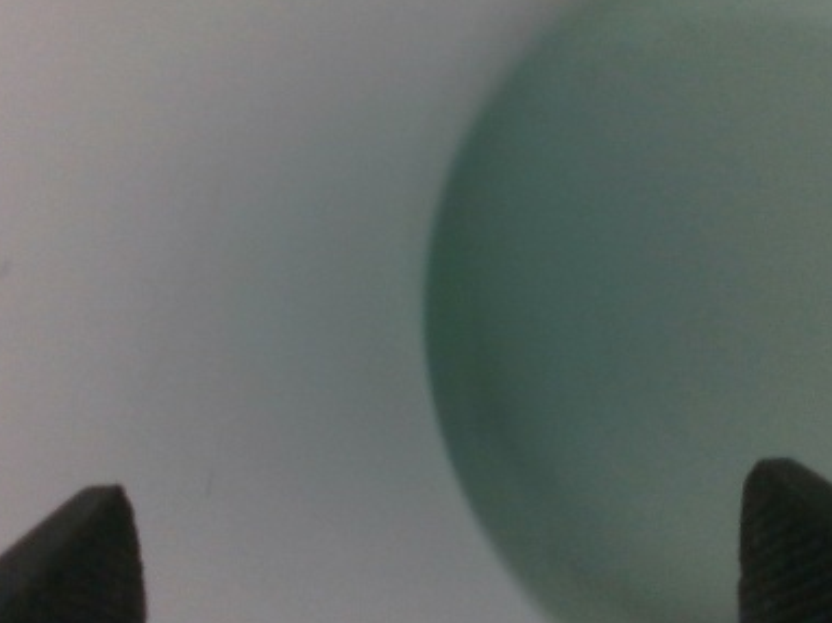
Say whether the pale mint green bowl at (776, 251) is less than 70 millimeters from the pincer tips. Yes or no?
No.
